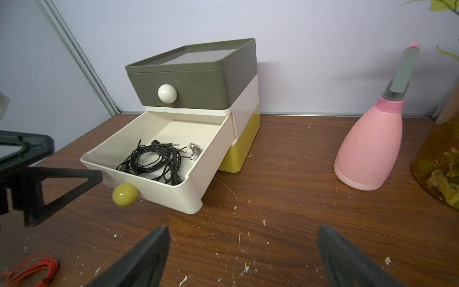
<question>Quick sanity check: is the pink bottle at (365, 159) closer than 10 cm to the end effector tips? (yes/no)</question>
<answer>No</answer>
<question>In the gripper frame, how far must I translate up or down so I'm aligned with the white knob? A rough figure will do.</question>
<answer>Up by 4 cm</answer>
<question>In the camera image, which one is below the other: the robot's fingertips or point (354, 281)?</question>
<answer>Point (354, 281)</answer>
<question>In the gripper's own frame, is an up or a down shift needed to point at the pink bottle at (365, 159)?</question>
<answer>Down</answer>
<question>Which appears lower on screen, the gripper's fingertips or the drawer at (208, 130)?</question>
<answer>The gripper's fingertips</answer>
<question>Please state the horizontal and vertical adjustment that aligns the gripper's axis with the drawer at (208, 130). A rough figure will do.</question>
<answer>Left by 7 cm; down by 4 cm</answer>
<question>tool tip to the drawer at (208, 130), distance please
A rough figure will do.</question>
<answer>27 cm</answer>
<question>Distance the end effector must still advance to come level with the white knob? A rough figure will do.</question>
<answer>21 cm</answer>
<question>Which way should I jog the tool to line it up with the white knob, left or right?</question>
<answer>Left</answer>
